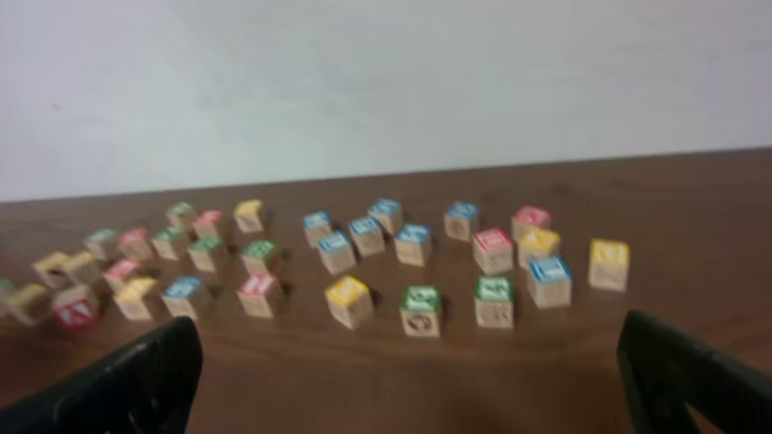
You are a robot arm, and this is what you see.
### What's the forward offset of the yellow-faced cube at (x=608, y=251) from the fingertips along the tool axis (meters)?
That'd be 0.250 meters.

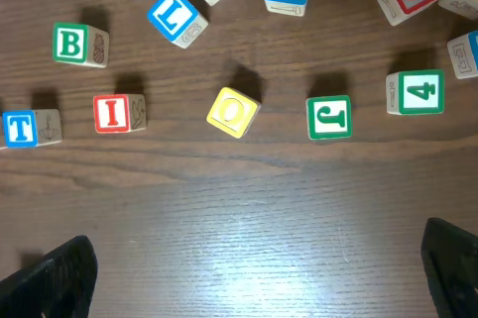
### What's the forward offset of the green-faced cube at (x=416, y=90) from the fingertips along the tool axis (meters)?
That'd be 0.144 meters.

